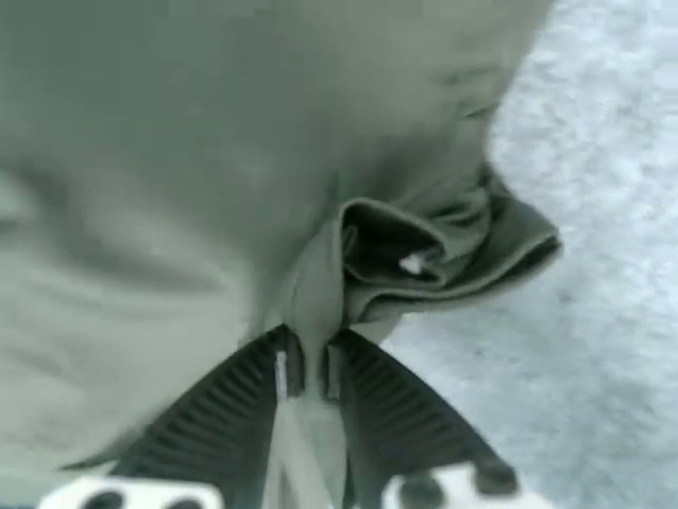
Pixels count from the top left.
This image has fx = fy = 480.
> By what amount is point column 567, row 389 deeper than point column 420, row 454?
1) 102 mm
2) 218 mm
1)
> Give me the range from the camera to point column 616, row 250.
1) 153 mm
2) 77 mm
1)
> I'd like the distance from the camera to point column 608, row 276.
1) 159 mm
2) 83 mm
1)
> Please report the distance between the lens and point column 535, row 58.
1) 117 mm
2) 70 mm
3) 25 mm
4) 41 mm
1)
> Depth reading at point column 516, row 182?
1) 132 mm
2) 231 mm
1)
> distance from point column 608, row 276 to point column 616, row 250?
10 mm
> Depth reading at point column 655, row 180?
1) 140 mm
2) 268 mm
1)
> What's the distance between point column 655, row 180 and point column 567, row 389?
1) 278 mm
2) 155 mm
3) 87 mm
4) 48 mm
3)
